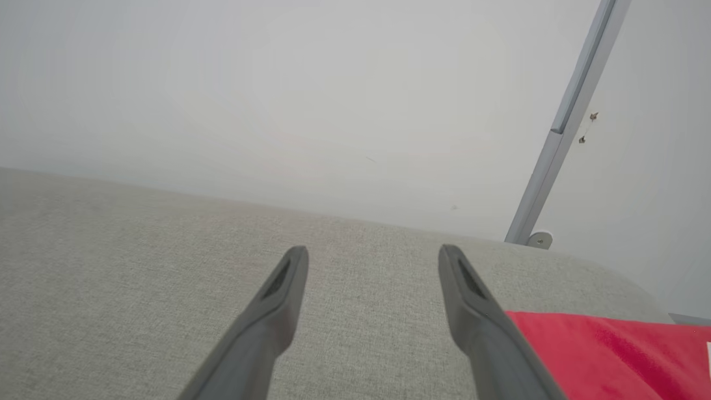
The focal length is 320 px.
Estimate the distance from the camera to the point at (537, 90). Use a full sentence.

Along the camera's viewing axis, the point at (537, 90) is 440mm out.

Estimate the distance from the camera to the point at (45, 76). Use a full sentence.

Along the camera's viewing axis, the point at (45, 76) is 505mm out.

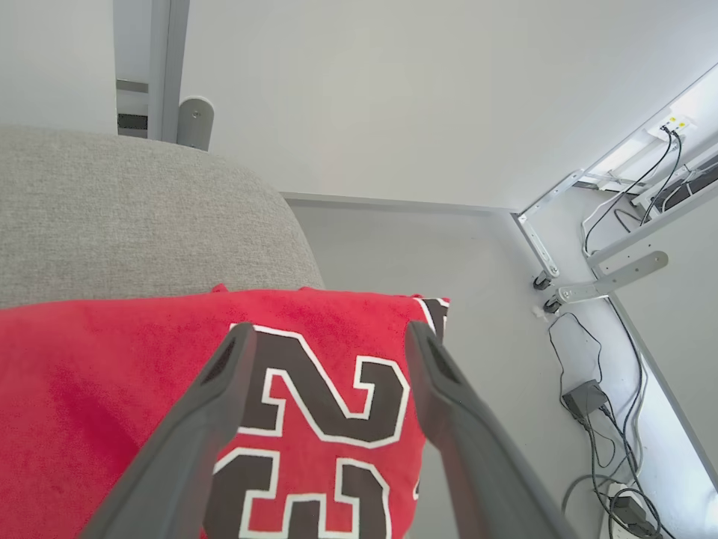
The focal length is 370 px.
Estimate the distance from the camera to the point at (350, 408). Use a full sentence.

Along the camera's viewing axis, the point at (350, 408) is 192mm out.

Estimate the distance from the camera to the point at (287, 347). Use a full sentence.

Along the camera's viewing axis, the point at (287, 347) is 194mm out.

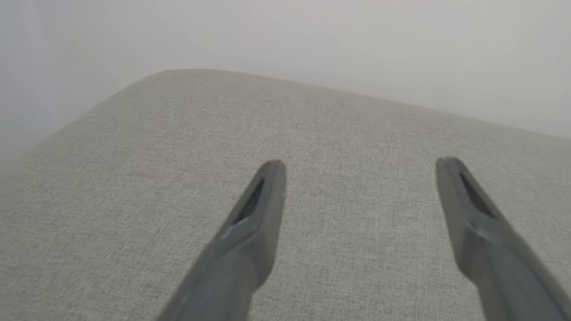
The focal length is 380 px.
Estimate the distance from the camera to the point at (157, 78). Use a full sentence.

Along the camera's viewing axis, the point at (157, 78) is 528mm out.

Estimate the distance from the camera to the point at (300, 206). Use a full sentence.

Along the camera's viewing axis, the point at (300, 206) is 304mm out.

